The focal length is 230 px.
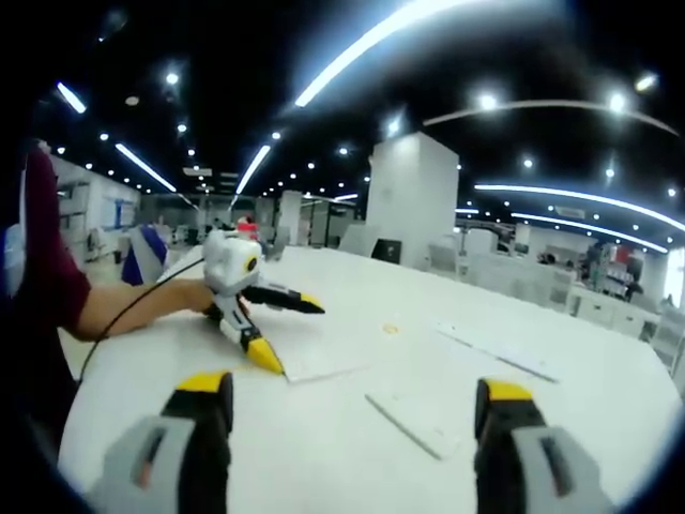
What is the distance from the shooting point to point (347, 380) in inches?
9.24

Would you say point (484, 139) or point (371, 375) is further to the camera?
point (484, 139)

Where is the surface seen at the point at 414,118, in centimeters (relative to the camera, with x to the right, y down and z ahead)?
(88.3, -212.0, 248.8)

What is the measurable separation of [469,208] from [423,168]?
8.993ft

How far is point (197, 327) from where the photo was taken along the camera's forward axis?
0.986 feet

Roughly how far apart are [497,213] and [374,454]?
583.4 centimetres

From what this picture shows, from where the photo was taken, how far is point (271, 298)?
0.354 metres

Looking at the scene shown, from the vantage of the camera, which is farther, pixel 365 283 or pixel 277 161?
pixel 277 161

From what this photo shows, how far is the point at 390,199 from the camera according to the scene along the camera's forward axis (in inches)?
117.42

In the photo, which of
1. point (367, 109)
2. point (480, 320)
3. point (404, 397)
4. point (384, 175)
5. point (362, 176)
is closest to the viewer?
point (404, 397)

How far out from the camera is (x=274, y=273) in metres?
0.730

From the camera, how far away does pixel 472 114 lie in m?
1.879

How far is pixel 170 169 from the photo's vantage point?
3.421m

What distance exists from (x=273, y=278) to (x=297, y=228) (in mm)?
4944

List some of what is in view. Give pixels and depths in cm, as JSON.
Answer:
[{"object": "cover", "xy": [412, 420], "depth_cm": 17.4}]

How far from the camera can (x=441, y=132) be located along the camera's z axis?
8.716ft

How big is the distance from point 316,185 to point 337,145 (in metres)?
1.714

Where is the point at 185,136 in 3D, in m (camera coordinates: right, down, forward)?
(-2.788, -2.295, 2.514)
